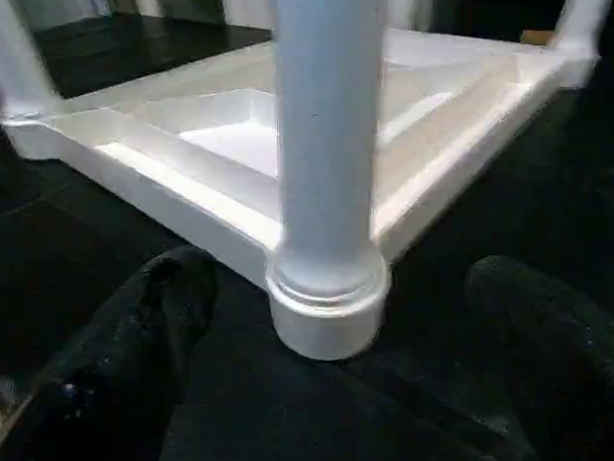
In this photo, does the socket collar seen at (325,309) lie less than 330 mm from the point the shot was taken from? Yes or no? yes
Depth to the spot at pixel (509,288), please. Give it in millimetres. about 81 mm
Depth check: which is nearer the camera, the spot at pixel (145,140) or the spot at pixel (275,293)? the spot at pixel (275,293)
